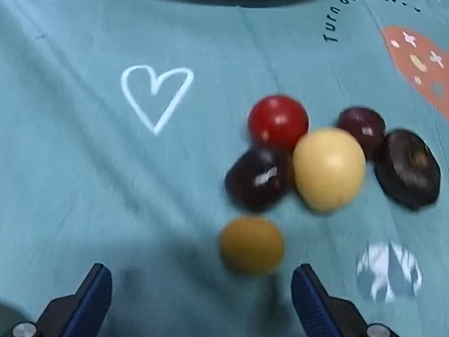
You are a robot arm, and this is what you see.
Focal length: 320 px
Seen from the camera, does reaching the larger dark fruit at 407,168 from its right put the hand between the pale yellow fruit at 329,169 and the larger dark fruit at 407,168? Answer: no
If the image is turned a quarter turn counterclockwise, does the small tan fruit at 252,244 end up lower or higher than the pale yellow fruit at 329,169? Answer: lower
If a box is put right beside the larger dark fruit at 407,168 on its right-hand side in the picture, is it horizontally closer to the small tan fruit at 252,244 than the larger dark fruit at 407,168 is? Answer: no
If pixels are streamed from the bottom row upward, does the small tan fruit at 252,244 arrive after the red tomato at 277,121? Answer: no
